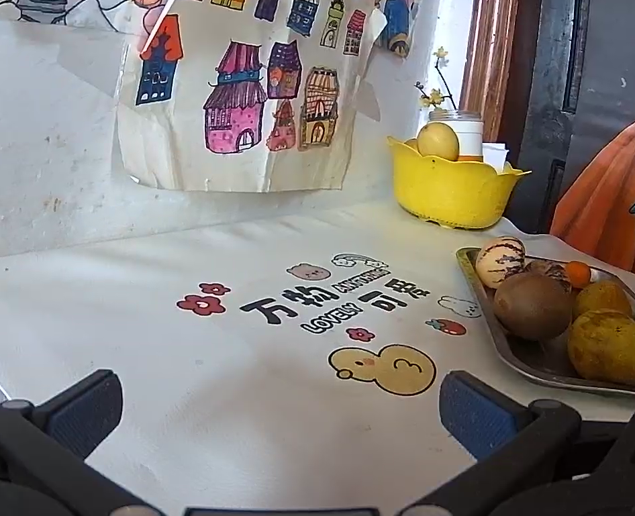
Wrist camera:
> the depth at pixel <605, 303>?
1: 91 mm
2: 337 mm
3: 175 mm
2
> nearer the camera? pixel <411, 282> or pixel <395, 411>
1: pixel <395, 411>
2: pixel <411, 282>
1
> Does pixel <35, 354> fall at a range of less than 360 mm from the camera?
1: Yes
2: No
1
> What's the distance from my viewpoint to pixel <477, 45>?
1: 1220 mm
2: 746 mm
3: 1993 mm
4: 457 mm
2
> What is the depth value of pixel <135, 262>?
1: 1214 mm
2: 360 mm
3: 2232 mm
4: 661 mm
2
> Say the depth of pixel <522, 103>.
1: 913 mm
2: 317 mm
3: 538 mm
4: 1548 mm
1
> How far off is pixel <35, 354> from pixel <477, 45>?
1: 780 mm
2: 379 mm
1
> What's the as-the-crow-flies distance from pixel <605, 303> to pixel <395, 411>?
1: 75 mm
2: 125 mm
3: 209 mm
3
